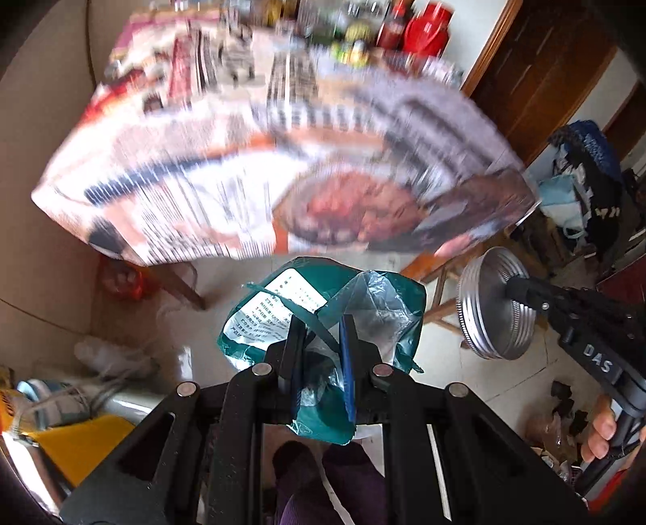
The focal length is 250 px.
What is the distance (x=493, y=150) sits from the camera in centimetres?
31.6

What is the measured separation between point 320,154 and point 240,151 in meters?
0.078

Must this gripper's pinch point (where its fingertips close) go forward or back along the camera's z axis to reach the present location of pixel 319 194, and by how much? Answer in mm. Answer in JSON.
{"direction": "forward", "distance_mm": 128}

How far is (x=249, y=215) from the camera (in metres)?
0.281

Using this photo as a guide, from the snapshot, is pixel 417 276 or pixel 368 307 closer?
pixel 368 307

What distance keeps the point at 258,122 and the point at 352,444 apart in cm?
90.5

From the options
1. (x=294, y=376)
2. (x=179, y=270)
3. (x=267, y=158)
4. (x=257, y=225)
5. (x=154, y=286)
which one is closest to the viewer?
(x=294, y=376)

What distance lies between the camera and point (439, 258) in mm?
547

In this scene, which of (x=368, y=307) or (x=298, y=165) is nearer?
(x=368, y=307)

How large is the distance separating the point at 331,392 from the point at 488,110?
2.113 meters

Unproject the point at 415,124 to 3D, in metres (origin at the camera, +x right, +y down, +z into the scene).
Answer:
(0.126, -0.184, 0.286)

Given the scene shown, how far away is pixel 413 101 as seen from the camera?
0.326m

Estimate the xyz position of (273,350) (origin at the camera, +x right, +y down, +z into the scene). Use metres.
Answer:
(-0.019, 0.036, 0.092)

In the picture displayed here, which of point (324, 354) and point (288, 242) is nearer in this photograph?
point (324, 354)

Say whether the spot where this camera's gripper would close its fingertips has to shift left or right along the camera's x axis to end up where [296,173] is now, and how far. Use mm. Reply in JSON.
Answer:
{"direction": "left", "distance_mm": 25}

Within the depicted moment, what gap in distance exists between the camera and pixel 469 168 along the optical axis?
0.268 meters

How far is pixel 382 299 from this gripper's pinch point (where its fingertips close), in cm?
3.6

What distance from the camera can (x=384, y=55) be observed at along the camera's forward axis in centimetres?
42.6

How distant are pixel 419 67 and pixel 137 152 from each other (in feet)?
2.003

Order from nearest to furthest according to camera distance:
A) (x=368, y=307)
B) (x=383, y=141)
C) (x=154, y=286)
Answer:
(x=368, y=307), (x=383, y=141), (x=154, y=286)

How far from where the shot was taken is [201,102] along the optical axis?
0.245m

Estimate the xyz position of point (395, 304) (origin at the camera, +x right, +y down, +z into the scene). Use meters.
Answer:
(0.040, 0.025, 0.132)

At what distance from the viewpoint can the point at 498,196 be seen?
0.275 metres

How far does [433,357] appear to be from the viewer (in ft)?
2.950

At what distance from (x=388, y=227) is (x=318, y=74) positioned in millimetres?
266

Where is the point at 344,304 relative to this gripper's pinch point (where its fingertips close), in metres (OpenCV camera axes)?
(0.012, -0.012, -0.002)

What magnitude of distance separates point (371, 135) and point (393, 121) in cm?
5.9
